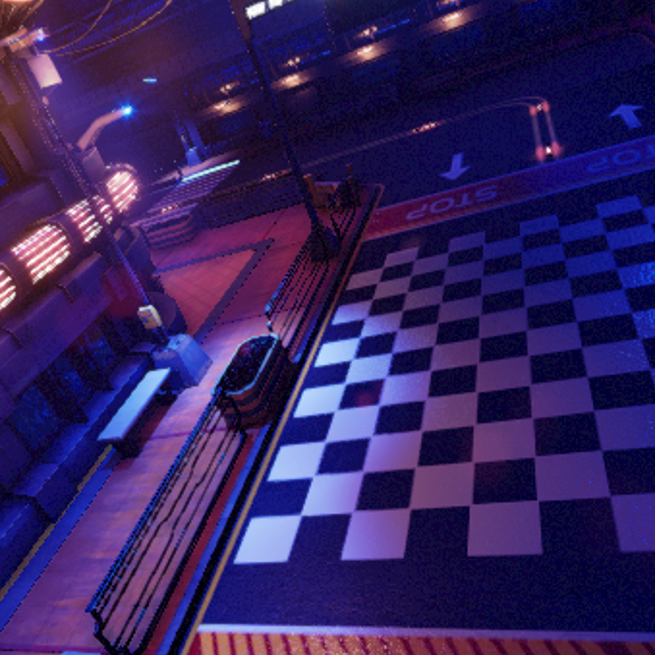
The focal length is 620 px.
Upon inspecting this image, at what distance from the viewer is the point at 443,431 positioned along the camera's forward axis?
34.7ft

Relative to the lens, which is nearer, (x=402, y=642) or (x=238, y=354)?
(x=402, y=642)

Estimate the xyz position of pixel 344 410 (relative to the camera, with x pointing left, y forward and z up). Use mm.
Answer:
(-310, 12084, -1681)

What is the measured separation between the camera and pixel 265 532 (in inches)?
387

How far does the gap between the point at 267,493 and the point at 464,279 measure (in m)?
7.48

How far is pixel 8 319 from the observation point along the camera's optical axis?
1187 cm

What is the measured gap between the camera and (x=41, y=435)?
12.8 m

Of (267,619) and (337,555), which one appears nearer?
(267,619)

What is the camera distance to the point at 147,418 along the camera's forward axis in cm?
1405

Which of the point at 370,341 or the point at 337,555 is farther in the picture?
the point at 370,341

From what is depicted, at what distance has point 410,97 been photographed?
35.9 metres

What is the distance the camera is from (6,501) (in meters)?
11.4

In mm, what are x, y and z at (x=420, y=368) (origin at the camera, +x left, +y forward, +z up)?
(-1827, 12509, -871)

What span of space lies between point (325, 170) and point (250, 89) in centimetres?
1527

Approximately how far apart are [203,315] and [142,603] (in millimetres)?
10487

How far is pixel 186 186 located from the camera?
38.9m

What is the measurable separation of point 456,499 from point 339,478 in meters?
2.14

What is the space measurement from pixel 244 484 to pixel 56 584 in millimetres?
3600

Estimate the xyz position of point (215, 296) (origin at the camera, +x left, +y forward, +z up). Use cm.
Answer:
(360, 1955, 90)

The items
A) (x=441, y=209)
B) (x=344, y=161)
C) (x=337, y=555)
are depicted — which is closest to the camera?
(x=337, y=555)

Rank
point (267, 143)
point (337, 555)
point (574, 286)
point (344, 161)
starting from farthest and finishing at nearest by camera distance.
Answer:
point (267, 143)
point (344, 161)
point (574, 286)
point (337, 555)

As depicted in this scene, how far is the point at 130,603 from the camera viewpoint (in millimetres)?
9116

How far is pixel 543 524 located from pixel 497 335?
5.03 m
